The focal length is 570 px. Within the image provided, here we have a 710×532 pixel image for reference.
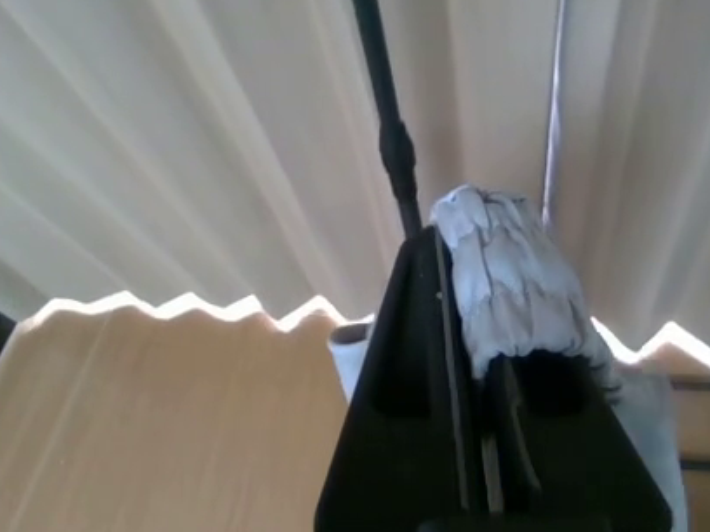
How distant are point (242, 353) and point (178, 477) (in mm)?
300

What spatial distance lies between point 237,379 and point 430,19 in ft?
3.198

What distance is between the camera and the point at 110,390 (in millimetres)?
1421

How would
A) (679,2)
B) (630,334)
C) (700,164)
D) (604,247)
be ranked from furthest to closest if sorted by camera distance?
(630,334) → (604,247) → (700,164) → (679,2)

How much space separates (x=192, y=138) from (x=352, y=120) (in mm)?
260

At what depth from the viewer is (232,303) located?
4.369 ft

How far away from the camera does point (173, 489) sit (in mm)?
1249

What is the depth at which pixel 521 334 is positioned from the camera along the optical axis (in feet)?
0.249

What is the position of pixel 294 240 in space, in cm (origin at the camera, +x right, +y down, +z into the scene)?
(-10.7, -4.7, 104.2)

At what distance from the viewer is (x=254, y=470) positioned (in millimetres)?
1226

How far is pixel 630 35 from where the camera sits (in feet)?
1.904

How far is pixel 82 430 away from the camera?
138.0cm

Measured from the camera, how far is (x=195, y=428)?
1.310 meters

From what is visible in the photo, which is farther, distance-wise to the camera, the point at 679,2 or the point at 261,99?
the point at 261,99

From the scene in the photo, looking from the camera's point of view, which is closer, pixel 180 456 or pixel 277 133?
pixel 277 133

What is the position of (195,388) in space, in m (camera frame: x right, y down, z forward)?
(-0.370, 0.285, 1.365)

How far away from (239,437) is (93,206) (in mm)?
568

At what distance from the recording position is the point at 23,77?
2.684 feet

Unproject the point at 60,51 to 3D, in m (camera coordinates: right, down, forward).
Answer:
(-0.364, -0.268, 0.741)

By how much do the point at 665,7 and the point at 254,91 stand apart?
471 millimetres

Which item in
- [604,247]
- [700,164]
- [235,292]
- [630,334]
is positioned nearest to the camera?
[700,164]

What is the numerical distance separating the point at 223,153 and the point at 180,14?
0.907ft

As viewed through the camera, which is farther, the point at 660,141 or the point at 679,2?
the point at 660,141
